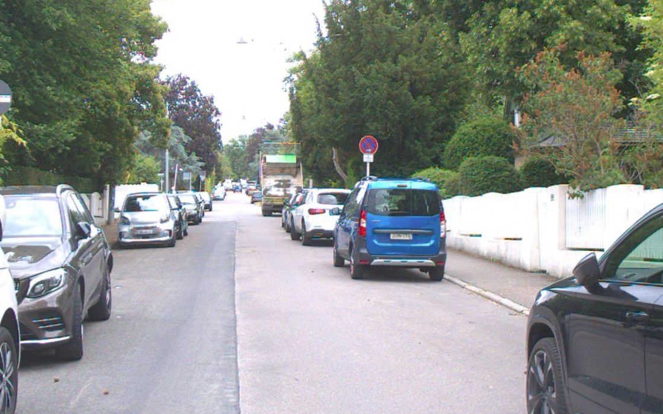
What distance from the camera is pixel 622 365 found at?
17.4ft

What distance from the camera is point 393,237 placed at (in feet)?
57.3

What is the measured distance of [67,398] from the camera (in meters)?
7.23

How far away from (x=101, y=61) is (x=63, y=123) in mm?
2073

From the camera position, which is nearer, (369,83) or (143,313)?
(143,313)

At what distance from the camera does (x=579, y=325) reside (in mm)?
5694

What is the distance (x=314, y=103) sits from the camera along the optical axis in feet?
159

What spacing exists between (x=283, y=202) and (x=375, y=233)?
39.9 metres

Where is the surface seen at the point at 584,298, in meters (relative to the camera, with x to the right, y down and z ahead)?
(1.49, 0.51, 5.79)

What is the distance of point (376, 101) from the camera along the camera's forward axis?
40618 mm

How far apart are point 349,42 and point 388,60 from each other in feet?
8.94

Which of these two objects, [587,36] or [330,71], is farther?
[330,71]

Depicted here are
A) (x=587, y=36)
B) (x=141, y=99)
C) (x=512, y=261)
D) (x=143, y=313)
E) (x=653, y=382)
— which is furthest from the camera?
(x=141, y=99)

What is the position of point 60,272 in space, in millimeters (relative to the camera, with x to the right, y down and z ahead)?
(-2500, 583, 8796)

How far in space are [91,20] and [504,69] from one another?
10656mm

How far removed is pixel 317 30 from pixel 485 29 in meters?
21.2

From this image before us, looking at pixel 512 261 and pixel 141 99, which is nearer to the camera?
pixel 512 261

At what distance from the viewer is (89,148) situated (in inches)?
1317

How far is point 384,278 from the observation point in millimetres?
18130

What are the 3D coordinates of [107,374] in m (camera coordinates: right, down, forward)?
(-1.94, 1.38, 8.25)

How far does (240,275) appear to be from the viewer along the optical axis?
59.1 feet

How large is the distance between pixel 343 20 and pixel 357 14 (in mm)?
703

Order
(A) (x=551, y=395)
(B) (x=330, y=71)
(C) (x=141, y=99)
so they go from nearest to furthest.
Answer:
1. (A) (x=551, y=395)
2. (C) (x=141, y=99)
3. (B) (x=330, y=71)
